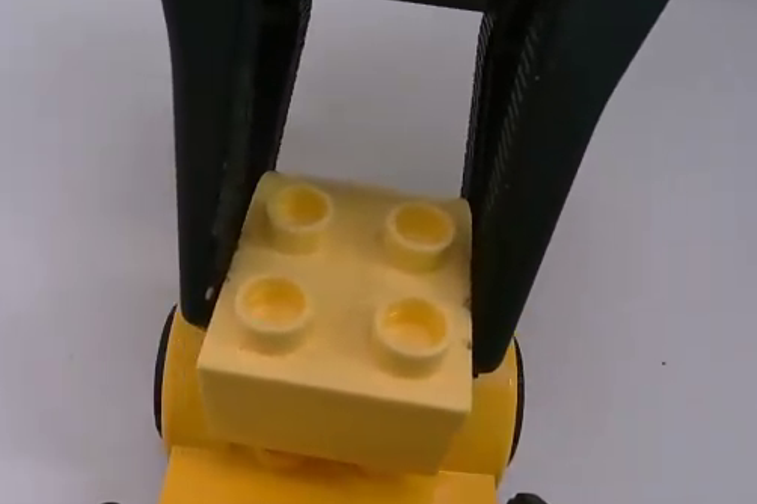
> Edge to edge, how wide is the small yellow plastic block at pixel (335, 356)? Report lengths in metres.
0.032 metres
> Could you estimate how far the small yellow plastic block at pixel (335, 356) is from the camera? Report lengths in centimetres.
7.2 centimetres
